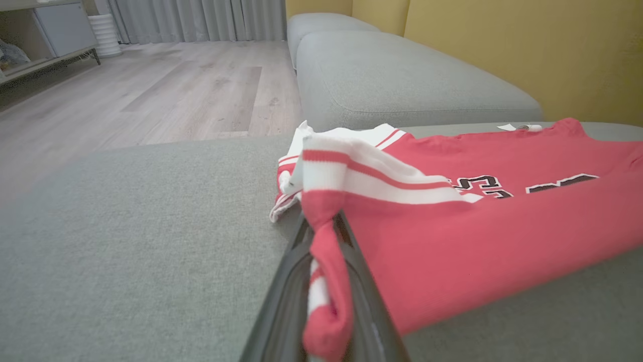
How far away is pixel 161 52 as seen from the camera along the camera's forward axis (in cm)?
247.9

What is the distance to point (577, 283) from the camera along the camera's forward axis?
0.159m

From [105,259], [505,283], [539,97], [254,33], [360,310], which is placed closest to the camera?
[360,310]

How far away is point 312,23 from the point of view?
1616 millimetres

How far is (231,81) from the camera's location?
1.722 meters

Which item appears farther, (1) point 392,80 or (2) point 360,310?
(1) point 392,80

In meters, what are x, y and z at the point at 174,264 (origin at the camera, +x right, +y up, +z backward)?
(-0.104, -0.051, -0.172)

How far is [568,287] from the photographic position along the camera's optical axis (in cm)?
15.8

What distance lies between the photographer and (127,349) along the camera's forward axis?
0.131 meters

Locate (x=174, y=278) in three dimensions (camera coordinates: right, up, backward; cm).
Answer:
(-9.9, -5.8, -16.3)

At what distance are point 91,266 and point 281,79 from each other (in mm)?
1841

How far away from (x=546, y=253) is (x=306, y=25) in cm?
186.4

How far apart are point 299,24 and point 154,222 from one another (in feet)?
6.393

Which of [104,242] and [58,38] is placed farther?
[58,38]

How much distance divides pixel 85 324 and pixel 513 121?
2.531 ft

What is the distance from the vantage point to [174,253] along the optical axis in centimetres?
17.9

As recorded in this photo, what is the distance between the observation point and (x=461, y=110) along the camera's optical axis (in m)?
0.538

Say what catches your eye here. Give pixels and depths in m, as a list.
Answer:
- low cabinet [55,24]: 1.601 m
- yellow wall [527,50]: 0.659 m
